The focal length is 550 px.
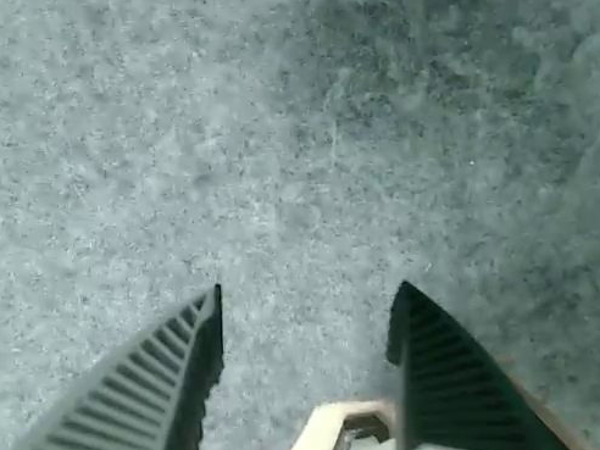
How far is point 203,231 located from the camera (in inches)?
7.89

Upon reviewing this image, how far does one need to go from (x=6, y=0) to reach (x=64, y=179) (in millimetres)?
63

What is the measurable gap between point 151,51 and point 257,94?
1.52 inches

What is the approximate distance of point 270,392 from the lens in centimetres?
21.7

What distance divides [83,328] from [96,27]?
0.371ft

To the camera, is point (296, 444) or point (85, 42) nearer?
point (85, 42)

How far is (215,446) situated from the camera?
0.227m

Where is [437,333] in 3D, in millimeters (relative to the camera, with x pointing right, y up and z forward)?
(27, -21, 110)

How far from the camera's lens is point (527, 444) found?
0.082 metres

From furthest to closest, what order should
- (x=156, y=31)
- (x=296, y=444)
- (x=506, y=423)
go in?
(x=296, y=444) → (x=156, y=31) → (x=506, y=423)

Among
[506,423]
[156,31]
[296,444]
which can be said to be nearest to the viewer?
[506,423]

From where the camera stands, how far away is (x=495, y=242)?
0.650 ft

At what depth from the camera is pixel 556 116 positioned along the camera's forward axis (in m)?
0.185

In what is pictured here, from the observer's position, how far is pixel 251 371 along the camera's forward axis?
216 millimetres

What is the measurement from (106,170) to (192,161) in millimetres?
32

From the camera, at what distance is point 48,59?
18.6cm

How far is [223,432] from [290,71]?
14.4 cm

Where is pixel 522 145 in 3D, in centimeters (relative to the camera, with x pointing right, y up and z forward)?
(7.4, 2.6, 18.8)

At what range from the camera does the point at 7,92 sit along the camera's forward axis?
0.620 feet

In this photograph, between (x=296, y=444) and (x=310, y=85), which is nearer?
(x=310, y=85)

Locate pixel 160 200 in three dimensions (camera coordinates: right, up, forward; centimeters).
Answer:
(-5.1, 0.9, 19.8)

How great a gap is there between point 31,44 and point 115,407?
0.147 meters
